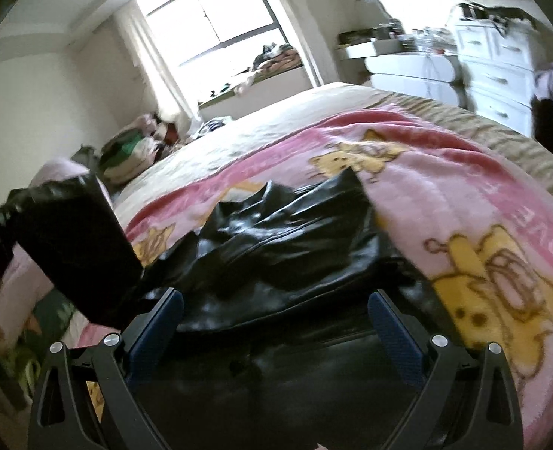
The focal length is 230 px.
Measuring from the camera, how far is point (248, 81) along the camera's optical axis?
2349mm

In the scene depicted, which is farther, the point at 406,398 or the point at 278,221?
the point at 278,221

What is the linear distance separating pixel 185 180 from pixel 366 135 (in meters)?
0.73

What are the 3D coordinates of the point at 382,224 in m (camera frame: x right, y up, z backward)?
(0.147, 0.001, -0.293)

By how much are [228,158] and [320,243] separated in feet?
2.28

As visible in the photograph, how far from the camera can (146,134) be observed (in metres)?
1.89

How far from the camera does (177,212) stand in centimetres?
64.6

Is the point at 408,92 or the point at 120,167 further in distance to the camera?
the point at 120,167

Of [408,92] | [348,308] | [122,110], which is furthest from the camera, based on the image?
[122,110]

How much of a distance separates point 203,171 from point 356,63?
2.42 metres

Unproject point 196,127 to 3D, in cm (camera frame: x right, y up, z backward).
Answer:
(-92.8, 113.0, -238.3)

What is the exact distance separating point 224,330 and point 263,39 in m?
3.50

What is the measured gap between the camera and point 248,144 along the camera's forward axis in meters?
0.88

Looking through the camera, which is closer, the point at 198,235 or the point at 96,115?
the point at 198,235

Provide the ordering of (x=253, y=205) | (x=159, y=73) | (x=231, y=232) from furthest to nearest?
(x=159, y=73) → (x=253, y=205) → (x=231, y=232)

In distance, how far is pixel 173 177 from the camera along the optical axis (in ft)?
3.53

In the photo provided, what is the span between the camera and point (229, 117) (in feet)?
7.83

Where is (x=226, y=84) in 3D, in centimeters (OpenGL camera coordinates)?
(-63.6, 178.9, -247.8)

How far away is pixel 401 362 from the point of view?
0.07 metres

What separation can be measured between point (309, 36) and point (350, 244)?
8.955 feet

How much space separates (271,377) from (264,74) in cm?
289.8

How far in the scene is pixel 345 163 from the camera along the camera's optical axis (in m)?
0.45

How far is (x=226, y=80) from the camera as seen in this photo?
250.9cm
